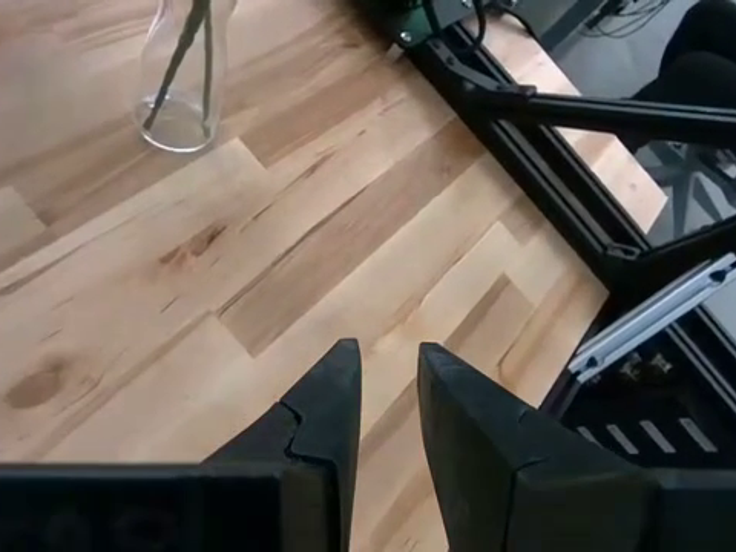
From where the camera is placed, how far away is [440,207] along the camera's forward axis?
0.431 metres

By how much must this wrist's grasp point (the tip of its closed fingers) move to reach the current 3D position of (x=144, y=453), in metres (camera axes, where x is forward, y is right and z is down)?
(0.164, -0.132, 0.080)

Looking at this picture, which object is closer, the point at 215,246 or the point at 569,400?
the point at 215,246

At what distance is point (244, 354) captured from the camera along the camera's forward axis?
31.6 centimetres

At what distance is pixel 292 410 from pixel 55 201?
0.295 meters

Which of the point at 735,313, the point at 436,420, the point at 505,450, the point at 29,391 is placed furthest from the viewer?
the point at 735,313

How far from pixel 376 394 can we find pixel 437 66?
0.308 meters

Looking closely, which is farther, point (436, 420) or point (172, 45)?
point (172, 45)

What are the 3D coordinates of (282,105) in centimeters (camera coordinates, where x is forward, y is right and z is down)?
(39.5, -6.8, -13.7)

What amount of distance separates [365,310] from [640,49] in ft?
8.587

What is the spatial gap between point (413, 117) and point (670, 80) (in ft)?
5.447

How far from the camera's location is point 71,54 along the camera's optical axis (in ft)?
1.088

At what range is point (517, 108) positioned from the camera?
1.444 ft

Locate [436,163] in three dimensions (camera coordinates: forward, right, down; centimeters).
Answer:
(44.6, 6.0, -10.0)

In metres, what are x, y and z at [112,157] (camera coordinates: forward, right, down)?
(0.321, -0.169, -0.079)

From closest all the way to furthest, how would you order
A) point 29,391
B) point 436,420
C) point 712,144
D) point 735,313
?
point 436,420 → point 29,391 → point 712,144 → point 735,313

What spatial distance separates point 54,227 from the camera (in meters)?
0.291

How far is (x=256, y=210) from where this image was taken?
35.4cm

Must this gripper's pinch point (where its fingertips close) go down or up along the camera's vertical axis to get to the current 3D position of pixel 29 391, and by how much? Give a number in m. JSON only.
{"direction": "down", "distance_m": 0.043}

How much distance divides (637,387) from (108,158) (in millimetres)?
543

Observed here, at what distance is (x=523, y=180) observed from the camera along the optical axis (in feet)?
1.571

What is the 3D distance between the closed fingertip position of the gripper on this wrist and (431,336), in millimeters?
278

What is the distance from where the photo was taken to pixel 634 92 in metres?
2.234

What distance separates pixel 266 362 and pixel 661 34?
2.779 m

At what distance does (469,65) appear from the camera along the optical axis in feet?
1.619

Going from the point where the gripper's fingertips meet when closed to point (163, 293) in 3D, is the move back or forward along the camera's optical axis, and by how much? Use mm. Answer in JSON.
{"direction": "forward", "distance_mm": 197}
